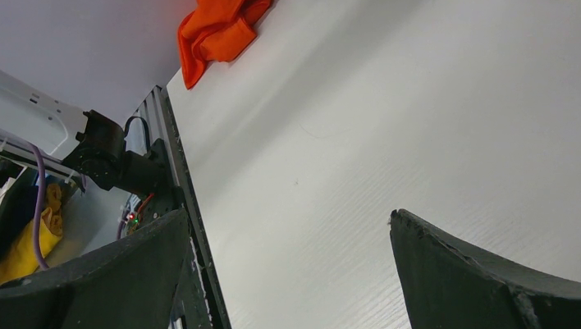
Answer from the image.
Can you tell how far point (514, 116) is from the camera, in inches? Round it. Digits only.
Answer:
11
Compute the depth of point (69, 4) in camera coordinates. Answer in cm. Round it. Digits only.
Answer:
67
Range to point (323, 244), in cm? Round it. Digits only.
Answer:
33
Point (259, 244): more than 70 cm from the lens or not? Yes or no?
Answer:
No.
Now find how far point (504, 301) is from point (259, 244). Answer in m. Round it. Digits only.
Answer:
0.33
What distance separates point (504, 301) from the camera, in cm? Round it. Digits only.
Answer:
7
